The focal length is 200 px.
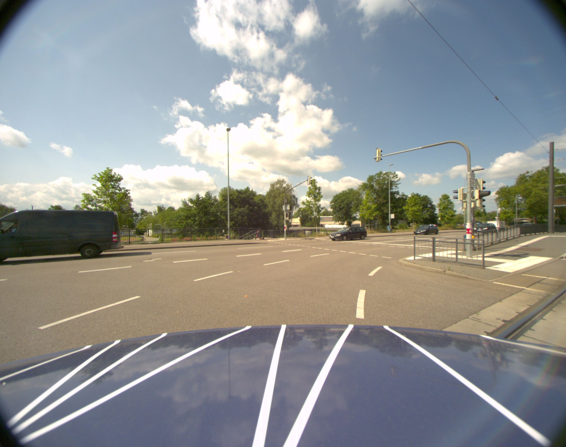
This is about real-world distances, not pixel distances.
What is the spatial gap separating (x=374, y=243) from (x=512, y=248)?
27.4 feet

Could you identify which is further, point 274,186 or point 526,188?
point 526,188

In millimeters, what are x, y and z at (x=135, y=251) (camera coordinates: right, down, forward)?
(-10806, 1869, 14497)

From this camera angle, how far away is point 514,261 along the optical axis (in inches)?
328

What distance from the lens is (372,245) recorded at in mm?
16225

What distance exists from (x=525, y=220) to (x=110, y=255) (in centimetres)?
11864

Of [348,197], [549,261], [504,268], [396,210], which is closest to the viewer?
[504,268]

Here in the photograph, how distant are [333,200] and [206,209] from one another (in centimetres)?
4055

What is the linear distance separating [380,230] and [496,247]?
2242cm

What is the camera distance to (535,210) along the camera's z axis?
59402mm

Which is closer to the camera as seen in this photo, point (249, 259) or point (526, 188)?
point (249, 259)

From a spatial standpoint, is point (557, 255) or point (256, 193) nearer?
point (557, 255)

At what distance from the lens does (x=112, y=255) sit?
1258 centimetres

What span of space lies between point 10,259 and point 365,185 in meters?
58.2

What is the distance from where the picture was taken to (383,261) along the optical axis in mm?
9172

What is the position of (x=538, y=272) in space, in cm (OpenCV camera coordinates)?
(851, 156, 665)

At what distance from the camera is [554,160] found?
18.2m

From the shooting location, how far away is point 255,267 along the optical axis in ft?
27.5

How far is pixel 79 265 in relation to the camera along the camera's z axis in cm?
922

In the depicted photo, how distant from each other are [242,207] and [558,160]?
49509 millimetres

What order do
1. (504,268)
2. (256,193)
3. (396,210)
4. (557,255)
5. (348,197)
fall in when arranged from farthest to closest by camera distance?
(256,193) → (348,197) → (396,210) → (557,255) → (504,268)

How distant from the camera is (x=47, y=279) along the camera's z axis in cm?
665

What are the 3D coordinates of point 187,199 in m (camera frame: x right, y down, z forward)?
(-20.99, -5.70, 43.29)
